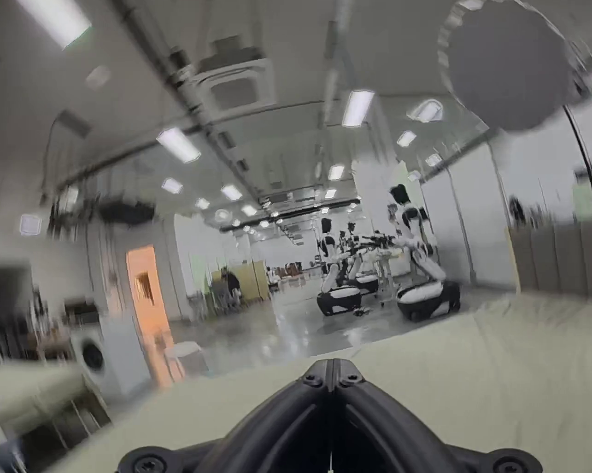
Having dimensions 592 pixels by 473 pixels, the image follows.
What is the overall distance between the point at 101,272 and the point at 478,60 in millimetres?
8464

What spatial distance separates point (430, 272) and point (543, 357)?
232.5 centimetres

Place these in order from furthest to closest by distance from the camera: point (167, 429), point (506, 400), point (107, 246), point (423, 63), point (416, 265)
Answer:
1. point (107, 246)
2. point (423, 63)
3. point (416, 265)
4. point (167, 429)
5. point (506, 400)

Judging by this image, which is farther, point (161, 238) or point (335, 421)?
point (161, 238)

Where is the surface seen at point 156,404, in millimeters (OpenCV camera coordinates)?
(-634, 707, 888)

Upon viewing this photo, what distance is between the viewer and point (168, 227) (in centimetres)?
698.2

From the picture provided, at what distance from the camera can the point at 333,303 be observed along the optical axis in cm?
398.3

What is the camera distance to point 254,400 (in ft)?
2.630

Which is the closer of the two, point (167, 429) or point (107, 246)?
point (167, 429)

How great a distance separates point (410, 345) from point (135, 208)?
23.904 feet

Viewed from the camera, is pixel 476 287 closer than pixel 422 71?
Yes

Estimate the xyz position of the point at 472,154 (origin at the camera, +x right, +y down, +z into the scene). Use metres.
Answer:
(2.125, -1.052, 2.616)

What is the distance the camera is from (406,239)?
2530 mm

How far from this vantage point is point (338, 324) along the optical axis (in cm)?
349.8

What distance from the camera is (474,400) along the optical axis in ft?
1.449

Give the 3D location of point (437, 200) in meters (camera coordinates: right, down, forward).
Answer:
(2.289, -0.609, 3.810)

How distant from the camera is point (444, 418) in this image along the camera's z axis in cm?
42.5

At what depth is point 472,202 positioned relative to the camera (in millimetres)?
2855

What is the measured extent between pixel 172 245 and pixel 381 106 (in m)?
7.287

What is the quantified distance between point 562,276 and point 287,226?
760.8cm

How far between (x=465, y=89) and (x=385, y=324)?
2.542 meters

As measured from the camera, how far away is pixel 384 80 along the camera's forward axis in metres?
5.718

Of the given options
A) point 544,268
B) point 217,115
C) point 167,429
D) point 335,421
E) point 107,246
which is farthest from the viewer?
point 107,246
